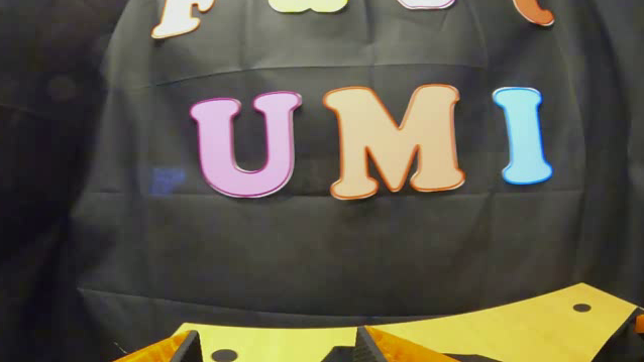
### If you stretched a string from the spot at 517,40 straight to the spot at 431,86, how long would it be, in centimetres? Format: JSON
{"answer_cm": 35.2}

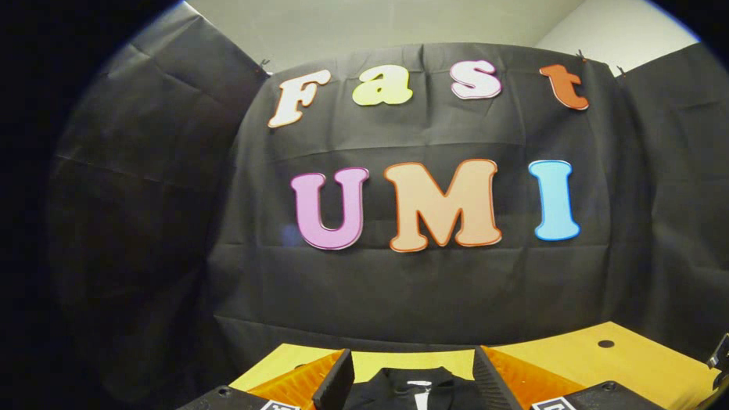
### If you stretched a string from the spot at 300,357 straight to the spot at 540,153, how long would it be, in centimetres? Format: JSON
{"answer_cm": 98.9}

